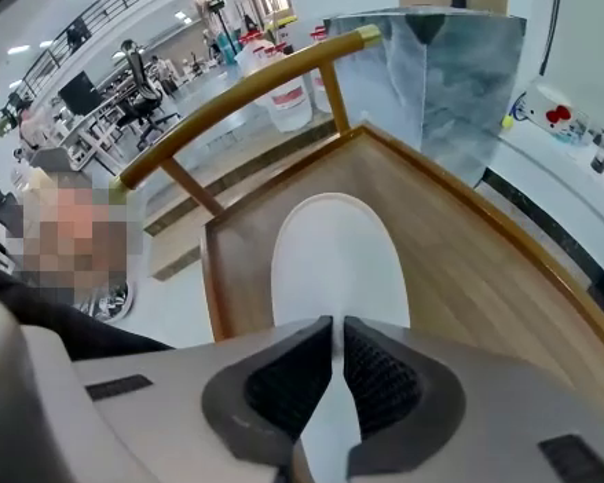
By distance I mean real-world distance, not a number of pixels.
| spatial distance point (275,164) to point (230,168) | 30.8 centimetres |
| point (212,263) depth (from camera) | 26.8 centimetres |
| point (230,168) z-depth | 132.4 centimetres |
